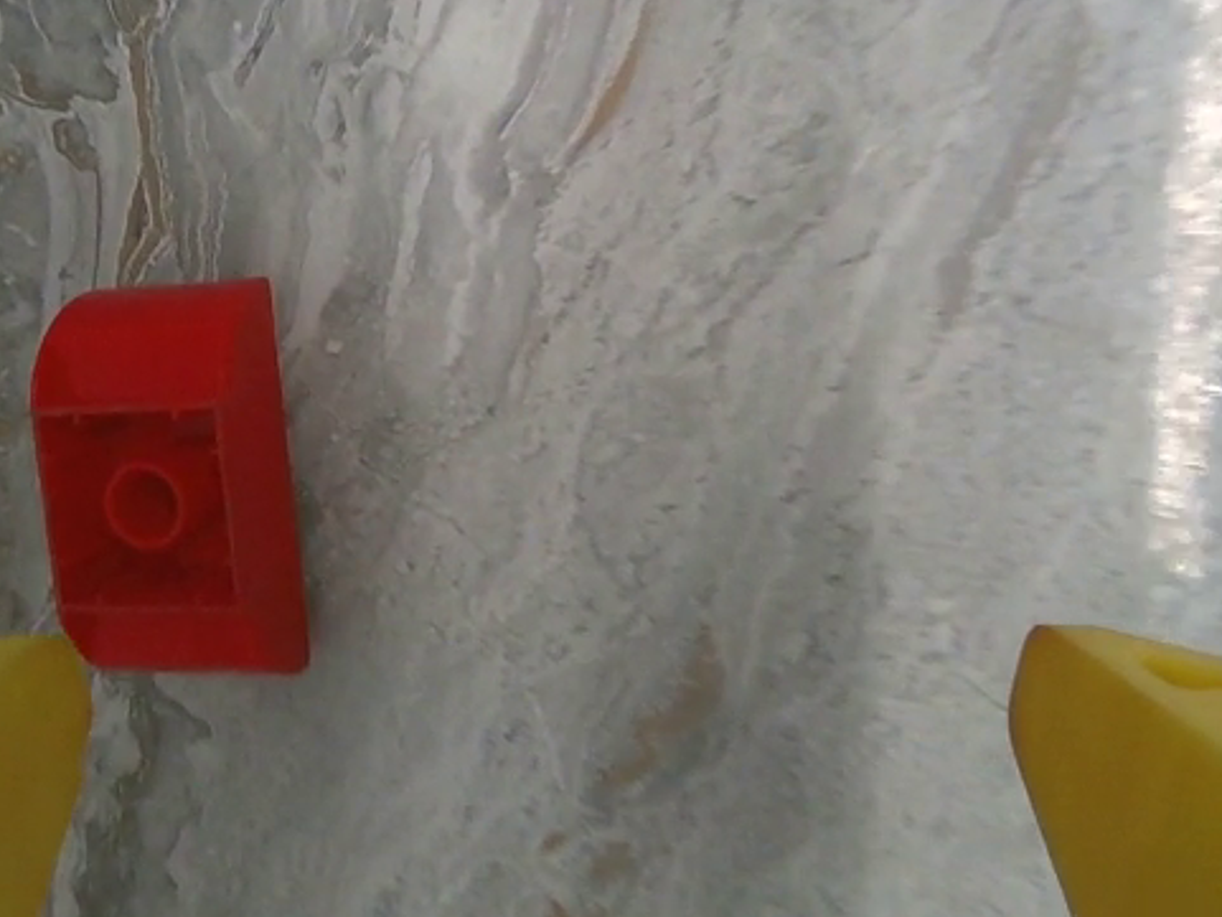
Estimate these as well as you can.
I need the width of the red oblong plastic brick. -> 36 mm
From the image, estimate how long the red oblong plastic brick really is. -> 58 mm
